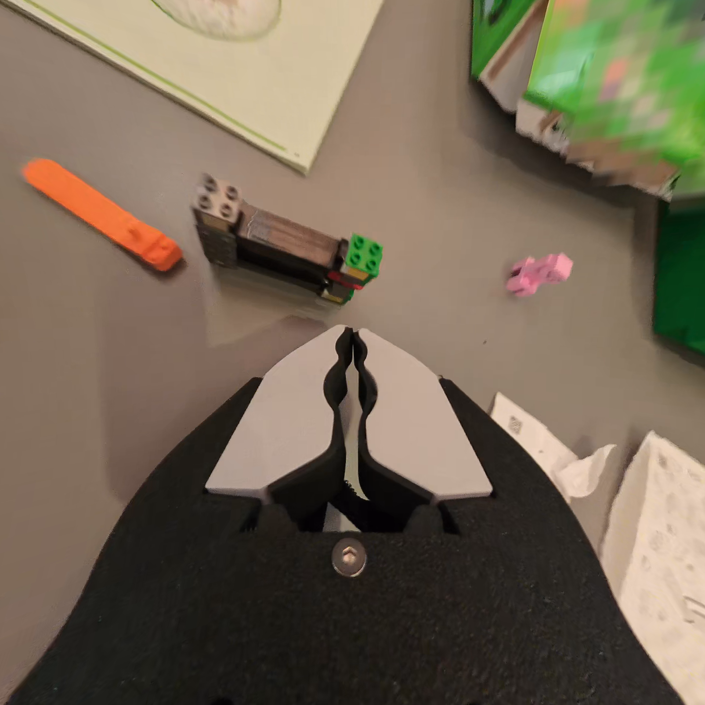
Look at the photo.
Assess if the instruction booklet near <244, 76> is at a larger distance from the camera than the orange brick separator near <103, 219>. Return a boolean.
true

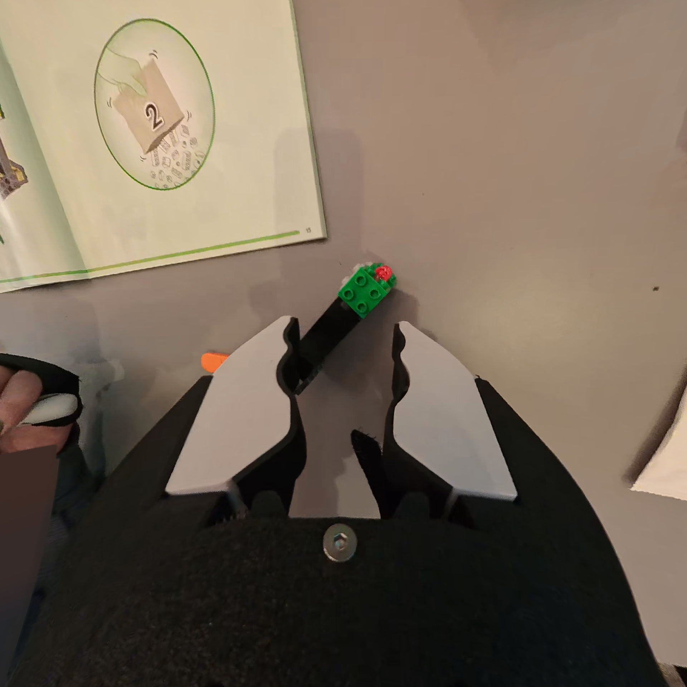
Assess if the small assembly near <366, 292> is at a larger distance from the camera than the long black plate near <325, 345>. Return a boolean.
false

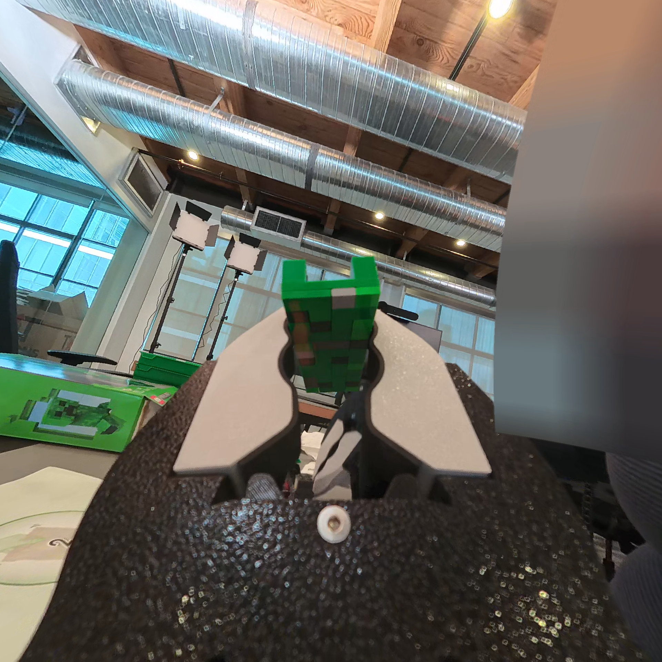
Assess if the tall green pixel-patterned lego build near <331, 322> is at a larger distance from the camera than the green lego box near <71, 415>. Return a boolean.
false

